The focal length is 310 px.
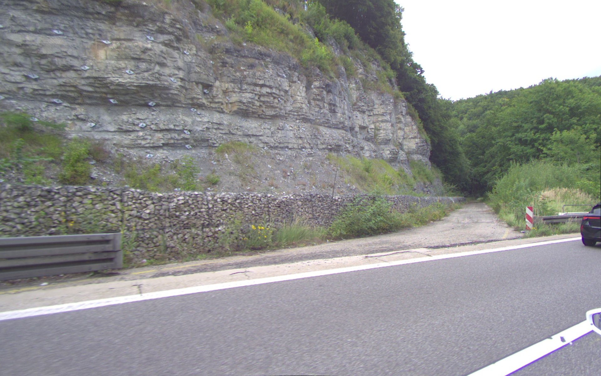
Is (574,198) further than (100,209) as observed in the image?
Yes

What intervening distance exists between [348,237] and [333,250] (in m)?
3.14

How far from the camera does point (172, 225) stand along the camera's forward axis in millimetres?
7603

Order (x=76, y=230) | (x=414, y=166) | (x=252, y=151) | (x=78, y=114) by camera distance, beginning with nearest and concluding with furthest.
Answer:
(x=76, y=230) < (x=78, y=114) < (x=252, y=151) < (x=414, y=166)

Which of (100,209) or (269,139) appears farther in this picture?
(269,139)

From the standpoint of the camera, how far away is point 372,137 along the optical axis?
40.3 m

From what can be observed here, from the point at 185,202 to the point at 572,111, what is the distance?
5631cm

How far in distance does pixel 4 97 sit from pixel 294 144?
1476cm

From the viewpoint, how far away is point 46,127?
40.9ft

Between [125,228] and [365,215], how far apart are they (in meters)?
8.82

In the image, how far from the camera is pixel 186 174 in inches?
529

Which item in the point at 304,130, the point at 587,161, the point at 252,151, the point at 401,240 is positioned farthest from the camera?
the point at 587,161

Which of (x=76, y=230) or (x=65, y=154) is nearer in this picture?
(x=76, y=230)

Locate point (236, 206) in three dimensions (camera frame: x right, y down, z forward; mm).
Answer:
(-1923, 455, 8906)

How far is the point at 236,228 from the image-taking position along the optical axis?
851 cm

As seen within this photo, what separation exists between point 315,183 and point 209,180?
7.58 metres

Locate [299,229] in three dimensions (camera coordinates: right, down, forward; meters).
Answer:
(-0.10, 1.23, 9.94)

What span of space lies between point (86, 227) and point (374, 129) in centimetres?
3902

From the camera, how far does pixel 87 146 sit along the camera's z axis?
41.6ft

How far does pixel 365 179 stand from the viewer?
24.7m

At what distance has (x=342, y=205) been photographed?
40.5 ft

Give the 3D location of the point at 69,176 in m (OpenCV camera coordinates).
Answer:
(-8.67, -0.48, 11.44)

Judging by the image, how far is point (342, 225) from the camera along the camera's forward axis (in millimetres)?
10904
